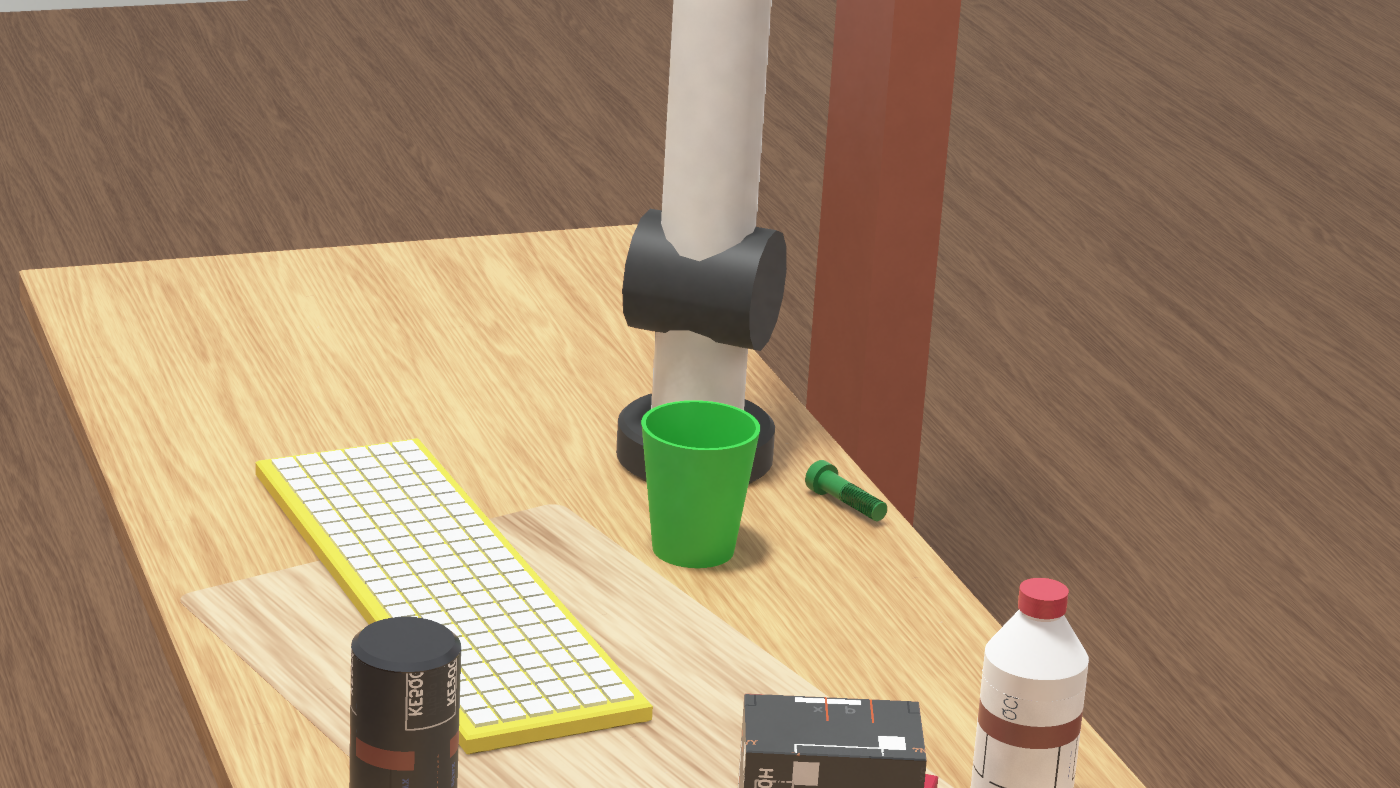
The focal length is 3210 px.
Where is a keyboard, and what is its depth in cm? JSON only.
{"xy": [457, 581], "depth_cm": 222.8}
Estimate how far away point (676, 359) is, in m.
2.401
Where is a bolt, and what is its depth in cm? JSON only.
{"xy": [843, 490], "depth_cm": 239.5}
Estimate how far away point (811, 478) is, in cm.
241.3
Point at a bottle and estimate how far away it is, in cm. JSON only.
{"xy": [1031, 695], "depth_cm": 196.4}
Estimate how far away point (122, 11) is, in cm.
638.0
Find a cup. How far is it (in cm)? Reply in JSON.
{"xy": [697, 479], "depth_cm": 226.1}
